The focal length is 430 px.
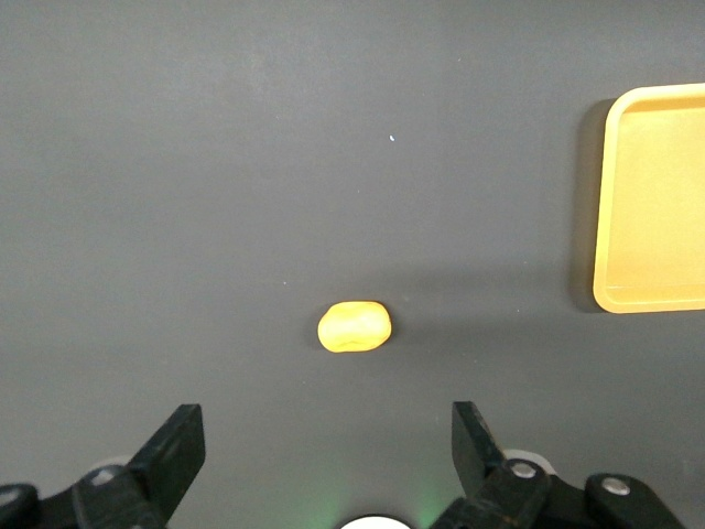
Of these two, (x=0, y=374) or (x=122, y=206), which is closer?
(x=122, y=206)

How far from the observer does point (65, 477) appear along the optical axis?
64.2 cm

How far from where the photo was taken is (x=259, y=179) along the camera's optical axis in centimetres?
52.6

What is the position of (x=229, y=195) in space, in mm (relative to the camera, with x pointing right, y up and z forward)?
(-157, 92, 532)

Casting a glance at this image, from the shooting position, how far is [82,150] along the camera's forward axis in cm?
52.1

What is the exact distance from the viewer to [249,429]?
2.016ft

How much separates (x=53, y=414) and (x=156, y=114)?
45.9 centimetres

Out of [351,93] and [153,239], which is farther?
[153,239]

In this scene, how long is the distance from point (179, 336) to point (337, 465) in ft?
0.967

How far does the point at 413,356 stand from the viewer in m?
0.582

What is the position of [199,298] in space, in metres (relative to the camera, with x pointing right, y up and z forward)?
(-0.207, -0.038, 0.566)

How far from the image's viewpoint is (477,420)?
13.2cm

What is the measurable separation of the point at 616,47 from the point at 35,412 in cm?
90.0

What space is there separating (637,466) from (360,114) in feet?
2.067

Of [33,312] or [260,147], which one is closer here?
[260,147]

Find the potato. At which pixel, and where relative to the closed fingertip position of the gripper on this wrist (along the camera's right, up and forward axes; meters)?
(354, 327), offset (0.008, -0.008, 0.349)

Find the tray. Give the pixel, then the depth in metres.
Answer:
(616, 220), 0.524 metres

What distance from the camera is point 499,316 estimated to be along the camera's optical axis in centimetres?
56.4

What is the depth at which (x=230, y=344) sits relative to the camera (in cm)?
58.2
